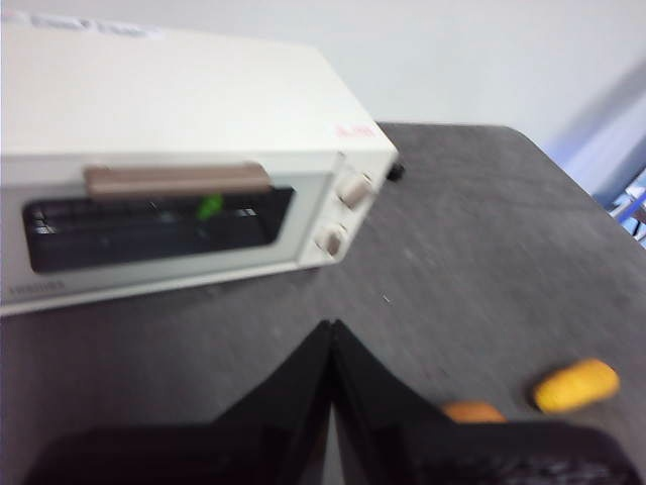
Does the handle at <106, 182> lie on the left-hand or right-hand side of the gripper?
Left
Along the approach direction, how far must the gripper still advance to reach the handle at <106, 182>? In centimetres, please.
20.6cm
